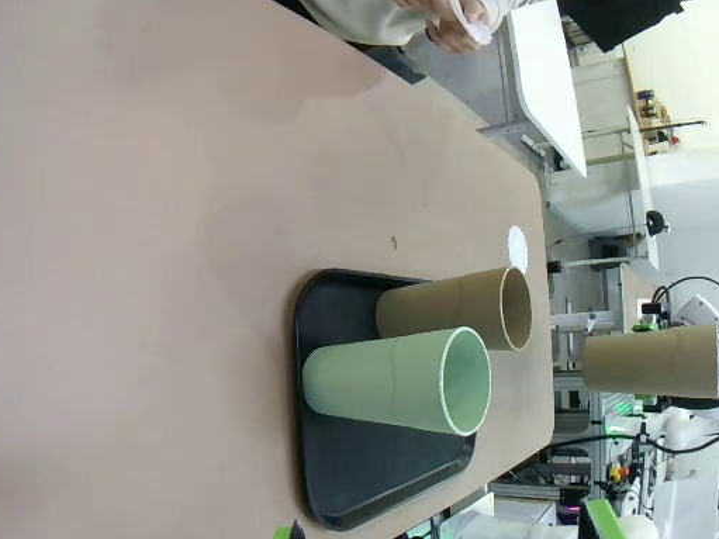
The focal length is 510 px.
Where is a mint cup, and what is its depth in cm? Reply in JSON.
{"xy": [425, 382], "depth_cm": 37.7}
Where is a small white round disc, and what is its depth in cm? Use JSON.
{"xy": [517, 237], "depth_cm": 95.6}
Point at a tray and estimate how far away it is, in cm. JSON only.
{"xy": [363, 466], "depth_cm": 53.4}
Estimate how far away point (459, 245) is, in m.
0.753
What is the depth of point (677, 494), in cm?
236.8
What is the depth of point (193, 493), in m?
0.356
